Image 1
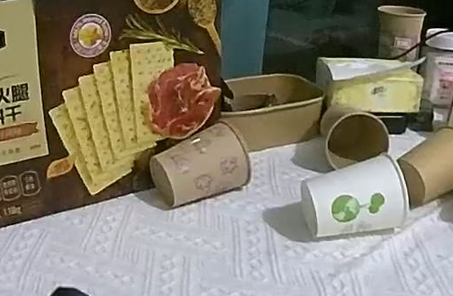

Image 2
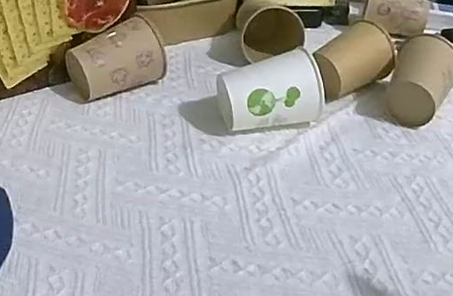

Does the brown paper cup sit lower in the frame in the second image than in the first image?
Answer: no
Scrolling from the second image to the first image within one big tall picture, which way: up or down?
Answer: up
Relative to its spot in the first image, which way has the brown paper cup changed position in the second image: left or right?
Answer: left
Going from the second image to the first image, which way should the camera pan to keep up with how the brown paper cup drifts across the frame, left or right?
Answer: right
